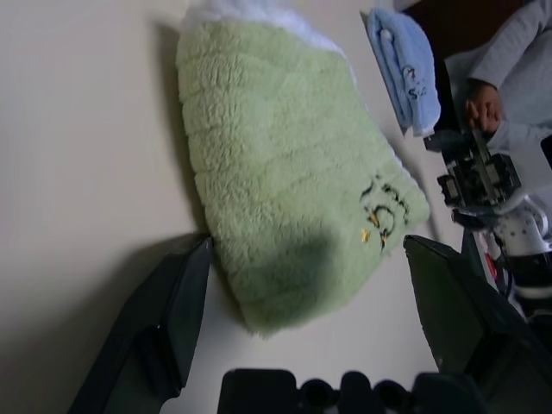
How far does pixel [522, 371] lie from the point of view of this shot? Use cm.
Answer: Depth: 6.9 cm.
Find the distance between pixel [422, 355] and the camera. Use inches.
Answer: 13.1 in or so.
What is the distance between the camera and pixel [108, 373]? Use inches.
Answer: 2.5 in or so.
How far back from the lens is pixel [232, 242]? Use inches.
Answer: About 5.2 in.
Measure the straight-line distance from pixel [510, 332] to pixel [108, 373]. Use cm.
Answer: I'd say 8.2 cm.
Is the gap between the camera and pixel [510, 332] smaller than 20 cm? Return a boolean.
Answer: true
